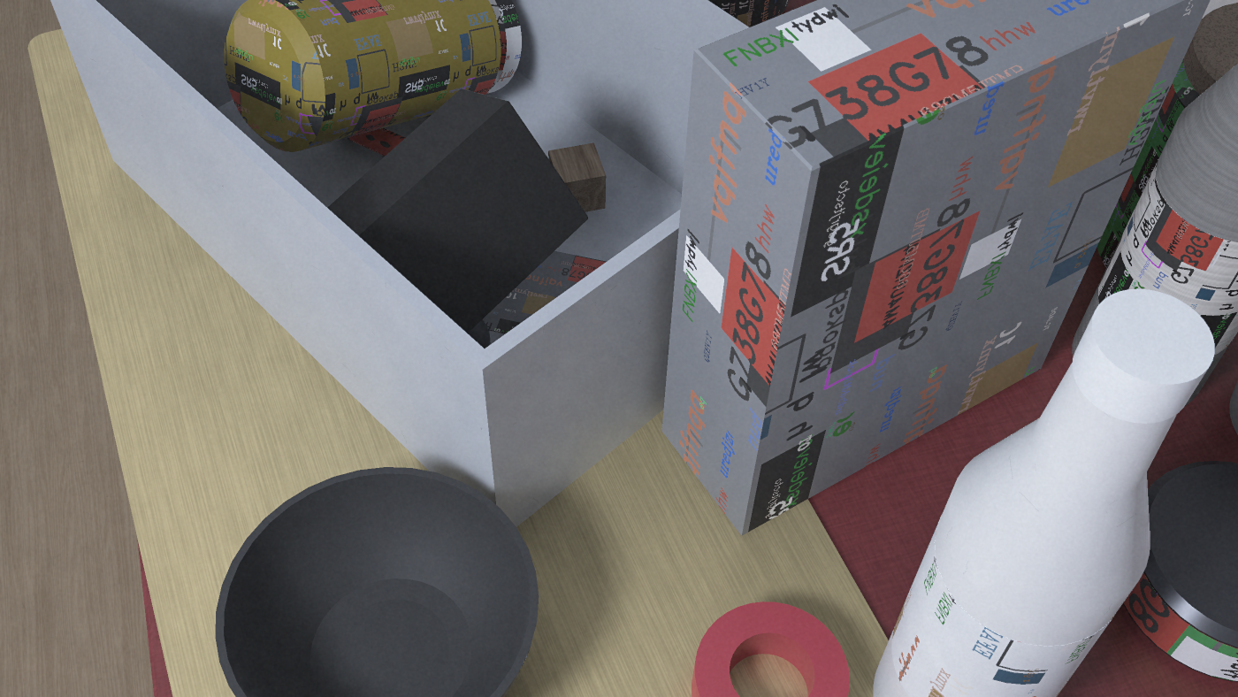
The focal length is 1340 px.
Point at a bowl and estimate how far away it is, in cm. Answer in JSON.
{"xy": [378, 593], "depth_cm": 53.6}
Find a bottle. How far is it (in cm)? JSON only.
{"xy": [1050, 517], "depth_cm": 37.5}
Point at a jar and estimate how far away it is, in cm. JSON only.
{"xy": [362, 63], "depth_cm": 60.2}
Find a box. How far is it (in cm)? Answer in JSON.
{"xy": [891, 221], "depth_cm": 43.6}
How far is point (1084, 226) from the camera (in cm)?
52.6
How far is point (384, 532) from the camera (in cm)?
53.7
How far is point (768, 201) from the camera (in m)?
0.418
